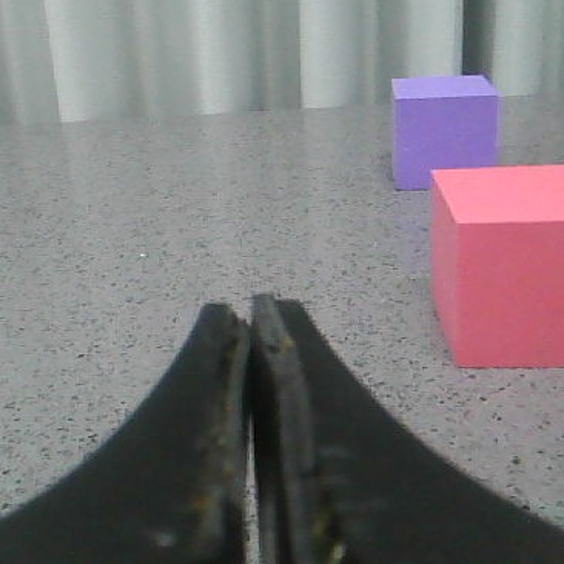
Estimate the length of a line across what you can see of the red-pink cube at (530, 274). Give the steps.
Physical size ≈ 8.1 cm
Opposite edges: (530, 167), (530, 365)
Apparent size = 365 − 167 = 198 px
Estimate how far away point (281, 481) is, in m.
0.083
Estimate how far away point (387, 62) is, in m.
0.718
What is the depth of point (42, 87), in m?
0.727
